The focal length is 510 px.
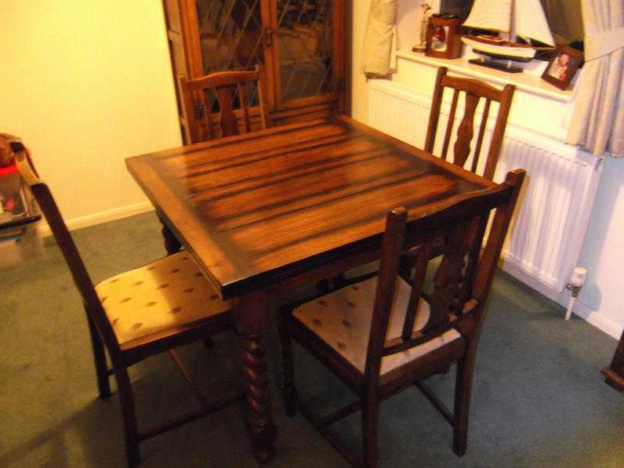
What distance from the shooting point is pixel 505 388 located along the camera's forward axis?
186 cm

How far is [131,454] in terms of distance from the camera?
1.57m

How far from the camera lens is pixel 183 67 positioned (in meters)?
2.77

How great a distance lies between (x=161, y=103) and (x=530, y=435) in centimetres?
255

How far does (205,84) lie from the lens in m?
2.12

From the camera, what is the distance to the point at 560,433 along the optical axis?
1.67m

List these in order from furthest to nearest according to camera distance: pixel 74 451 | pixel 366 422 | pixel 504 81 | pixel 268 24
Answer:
pixel 268 24 > pixel 504 81 > pixel 74 451 > pixel 366 422

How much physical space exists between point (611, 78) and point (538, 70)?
24.2 inches

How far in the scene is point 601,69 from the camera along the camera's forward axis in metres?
1.71

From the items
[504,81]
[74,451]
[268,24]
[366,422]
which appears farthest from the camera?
[268,24]

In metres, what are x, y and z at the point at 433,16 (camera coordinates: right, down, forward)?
(0.62, -1.11, 2.61)

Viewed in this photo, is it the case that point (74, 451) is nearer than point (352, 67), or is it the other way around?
point (74, 451)

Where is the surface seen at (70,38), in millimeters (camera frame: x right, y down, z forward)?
(-1264, -1020, 2674)

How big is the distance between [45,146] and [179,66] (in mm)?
861

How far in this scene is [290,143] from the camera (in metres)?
2.05

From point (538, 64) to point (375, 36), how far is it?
0.90 meters

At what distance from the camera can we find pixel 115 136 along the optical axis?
2982mm

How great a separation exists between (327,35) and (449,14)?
2.37 ft

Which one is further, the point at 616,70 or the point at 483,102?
the point at 483,102

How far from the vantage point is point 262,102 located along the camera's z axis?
228 cm

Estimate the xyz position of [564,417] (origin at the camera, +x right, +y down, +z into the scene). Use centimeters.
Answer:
(85, 62, 174)

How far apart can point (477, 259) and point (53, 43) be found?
2451 mm

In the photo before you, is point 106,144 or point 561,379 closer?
point 561,379
